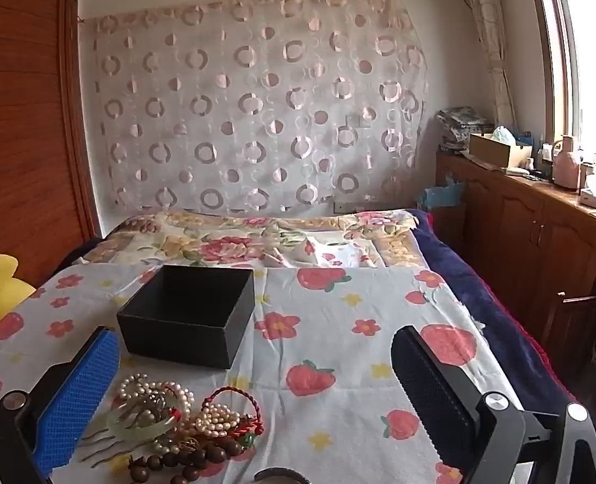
Prompt: Who's closer to the camera, point (217, 316) or point (279, 94)?
Response: point (217, 316)

Prompt: Who's closer to the camera, point (154, 445) or point (267, 70)?
Response: point (154, 445)

Prompt: Who's closer to the camera, point (36, 403) or point (507, 316)?
Response: point (36, 403)

Prompt: Camera distance of point (173, 8) in metres? Number only.
Response: 1.735

Prompt: Find the distance between point (154, 445) and point (173, 8). [metres] Number only.
Response: 2.402

